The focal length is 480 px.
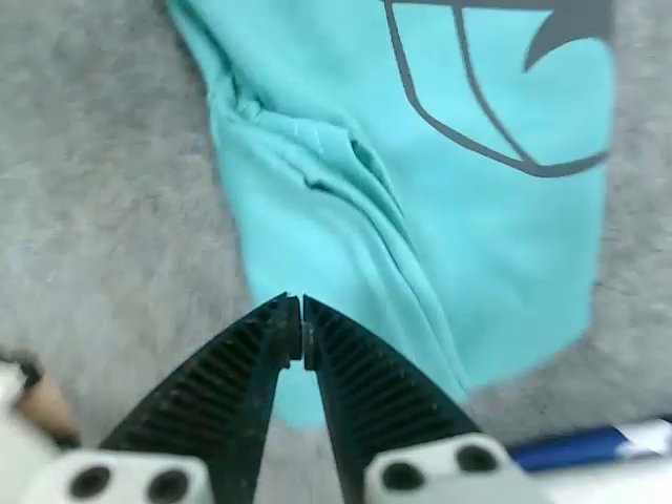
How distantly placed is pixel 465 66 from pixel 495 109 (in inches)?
0.72

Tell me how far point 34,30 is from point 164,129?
1.98 inches

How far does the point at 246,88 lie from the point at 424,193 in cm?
7.2

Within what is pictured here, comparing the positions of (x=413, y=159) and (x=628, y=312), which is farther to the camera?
(x=628, y=312)

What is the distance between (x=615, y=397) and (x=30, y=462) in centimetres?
26.9

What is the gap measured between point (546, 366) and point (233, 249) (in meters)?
0.148

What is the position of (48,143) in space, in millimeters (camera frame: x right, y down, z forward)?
(-102, -37, 174)

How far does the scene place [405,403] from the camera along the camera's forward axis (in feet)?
0.303

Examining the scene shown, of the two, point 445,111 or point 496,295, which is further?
point 496,295

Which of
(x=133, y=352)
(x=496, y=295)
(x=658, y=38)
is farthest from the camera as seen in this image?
(x=133, y=352)

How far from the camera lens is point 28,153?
176 millimetres

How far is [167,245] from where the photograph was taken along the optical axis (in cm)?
19.2

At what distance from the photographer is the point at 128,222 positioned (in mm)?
188

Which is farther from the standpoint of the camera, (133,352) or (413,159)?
(133,352)

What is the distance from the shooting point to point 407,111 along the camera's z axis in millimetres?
164

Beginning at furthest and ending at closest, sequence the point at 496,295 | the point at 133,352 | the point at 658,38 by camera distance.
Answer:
1. the point at 133,352
2. the point at 496,295
3. the point at 658,38

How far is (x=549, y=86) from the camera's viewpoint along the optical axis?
0.160m

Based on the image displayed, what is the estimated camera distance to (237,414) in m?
0.089

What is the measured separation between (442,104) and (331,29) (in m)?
0.045

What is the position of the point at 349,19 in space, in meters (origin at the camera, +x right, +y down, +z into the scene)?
(0.006, -0.072, 0.152)

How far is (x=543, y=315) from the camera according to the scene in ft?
0.654

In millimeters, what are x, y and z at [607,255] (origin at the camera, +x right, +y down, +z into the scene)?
(110, 4, 190)

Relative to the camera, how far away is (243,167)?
167mm
